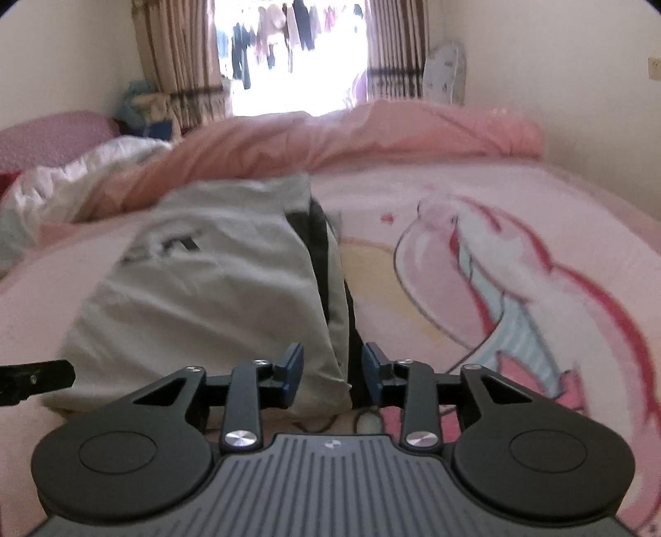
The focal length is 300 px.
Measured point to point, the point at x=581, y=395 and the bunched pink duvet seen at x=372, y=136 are 80.4 cm apart.
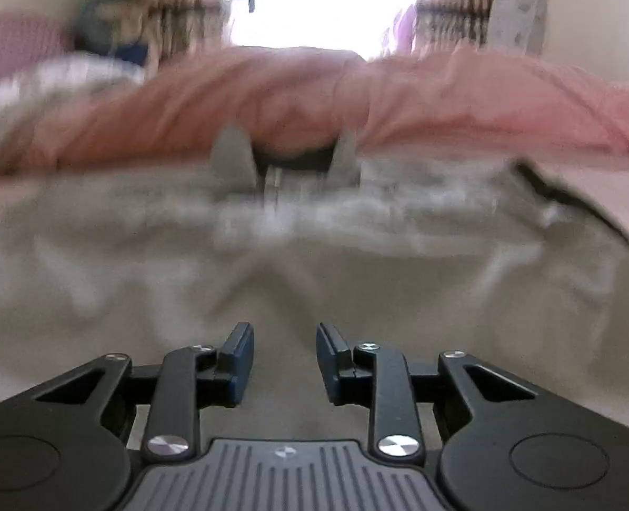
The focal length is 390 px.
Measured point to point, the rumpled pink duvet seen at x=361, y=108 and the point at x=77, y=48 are 196.9 cm apart.
